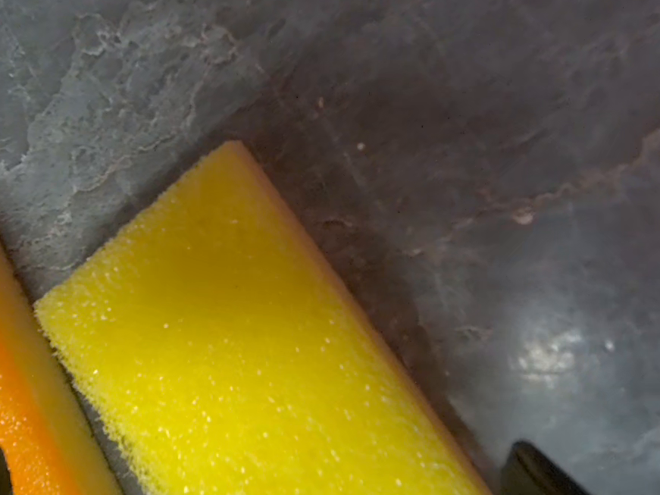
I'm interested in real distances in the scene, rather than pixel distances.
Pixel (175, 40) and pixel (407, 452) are eleven centimetres apart.
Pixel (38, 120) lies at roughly thirteen centimetres from the camera.
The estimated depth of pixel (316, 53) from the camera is twelve centimetres.
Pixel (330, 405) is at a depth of thirteen centimetres.
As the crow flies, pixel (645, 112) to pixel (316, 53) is seven centimetres.
